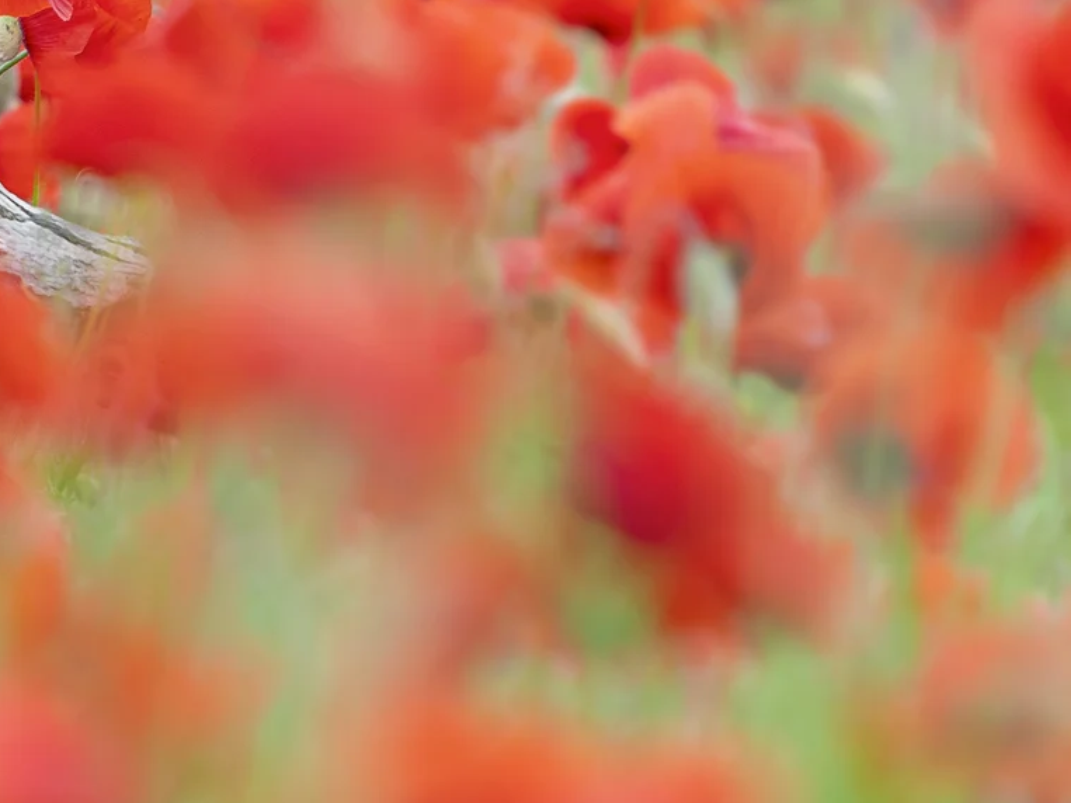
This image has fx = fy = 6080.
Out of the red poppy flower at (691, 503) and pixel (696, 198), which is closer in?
The red poppy flower at (691, 503)
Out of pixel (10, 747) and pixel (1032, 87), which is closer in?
Pixel (10, 747)
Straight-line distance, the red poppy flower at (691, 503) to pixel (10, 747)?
0.8 feet
